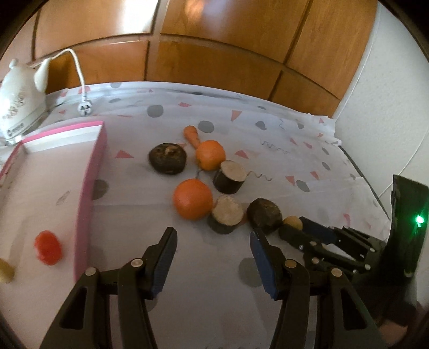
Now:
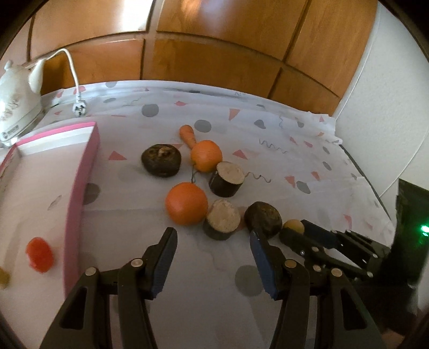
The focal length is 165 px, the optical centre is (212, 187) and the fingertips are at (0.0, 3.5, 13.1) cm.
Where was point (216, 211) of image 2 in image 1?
[221, 206]
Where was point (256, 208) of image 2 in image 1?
[257, 204]
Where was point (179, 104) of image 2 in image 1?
[183, 105]
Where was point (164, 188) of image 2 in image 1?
[171, 184]
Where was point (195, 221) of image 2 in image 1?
[200, 215]
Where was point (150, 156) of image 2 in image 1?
[158, 154]
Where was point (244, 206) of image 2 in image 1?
[247, 202]
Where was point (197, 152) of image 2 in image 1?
[201, 152]
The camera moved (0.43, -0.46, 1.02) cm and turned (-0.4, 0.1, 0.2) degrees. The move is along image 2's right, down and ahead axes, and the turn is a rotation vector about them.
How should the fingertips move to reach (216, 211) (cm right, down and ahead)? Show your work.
Match in image 1: (221, 206)
Lens distortion: small
With the camera's turn undone = (221, 206) rotated by (0.4, -0.1, -0.2) degrees = (221, 205)
Parallax in y = 205 − 211 = -6 px, too small to triangulate
Depth ≈ 14.8 cm
Right of the camera = (x − centre x) × depth ÷ focal length = (216 − 212) × 14.8 ÷ 165 = 0.4 cm
Down from the camera = (y − centre y) × depth ÷ focal length = (211 − 187) × 14.8 ÷ 165 = 2.2 cm
Offset = (right, down, depth) − fingertips = (0.4, 2.2, 14.8) − (0.0, 3.5, 13.1) = (0.4, -1.3, 1.7) cm
Is that point where the fingertips would close? no
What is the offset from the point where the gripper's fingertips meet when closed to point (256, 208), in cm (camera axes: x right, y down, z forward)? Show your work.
Match in image 1: (257, 204)
Lens distortion: small
With the camera's turn undone = (257, 204) rotated by (0.4, -0.1, -0.2) degrees = (257, 203)
Parallax in y = 203 − 208 = -5 px, too small to triangulate
Depth ≈ 16.7 cm
Right of the camera ≈ 4.5 cm
Down from the camera ≈ 2.3 cm
Offset = (right, down, depth) − fingertips = (4.5, 2.3, 16.7) − (0.0, 3.5, 13.1) = (4.5, -1.2, 3.6) cm
Is that point where the fingertips would close? no
